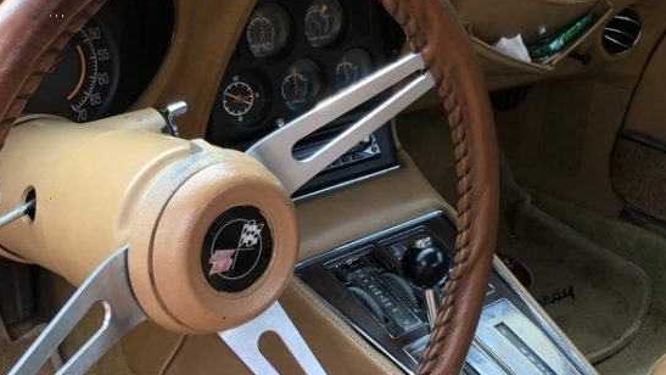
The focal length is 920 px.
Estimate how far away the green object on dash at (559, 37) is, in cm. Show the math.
Opposite edges: (530, 56), (596, 19)
True size: about 14.3 cm
Size in the image = sqrt((596 - 530)^2 + (56 - 19)^2) = 76 px
Depth = focal length * true size / size in the image = 920 * 14.3 / 76 = 173.1 cm
